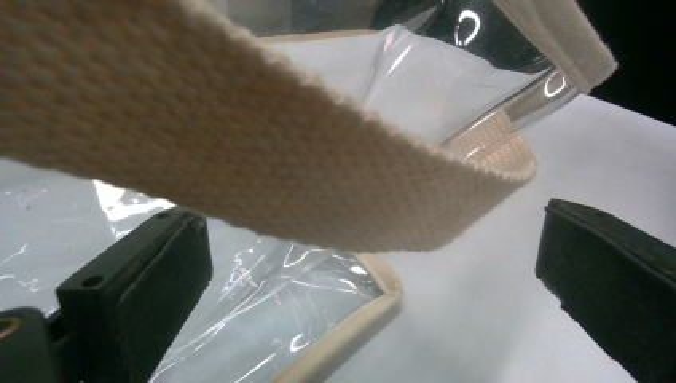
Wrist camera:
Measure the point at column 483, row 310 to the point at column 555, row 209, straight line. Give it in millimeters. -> Close to 124 millimeters.
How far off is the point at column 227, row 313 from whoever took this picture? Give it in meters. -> Somewhere near 0.158 meters.
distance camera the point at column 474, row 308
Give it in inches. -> Approximately 7.2 inches.
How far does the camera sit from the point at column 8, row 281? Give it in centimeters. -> 15.5 centimeters, roughly.
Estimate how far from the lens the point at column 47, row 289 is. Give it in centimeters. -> Looks like 15.5 centimeters.
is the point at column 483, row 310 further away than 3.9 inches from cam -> Yes
